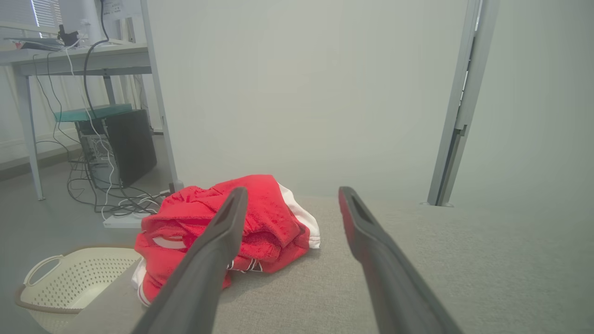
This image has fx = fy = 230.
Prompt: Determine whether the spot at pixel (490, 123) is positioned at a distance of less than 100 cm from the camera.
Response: yes

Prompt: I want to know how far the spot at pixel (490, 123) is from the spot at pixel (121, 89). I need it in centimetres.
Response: 237.6 cm

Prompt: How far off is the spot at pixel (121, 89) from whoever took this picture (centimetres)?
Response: 179.2 cm

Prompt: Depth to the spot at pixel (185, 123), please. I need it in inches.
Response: 32.0 in

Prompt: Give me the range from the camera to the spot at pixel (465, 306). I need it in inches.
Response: 9.4 in

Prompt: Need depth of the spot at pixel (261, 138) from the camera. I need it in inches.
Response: 31.0 in

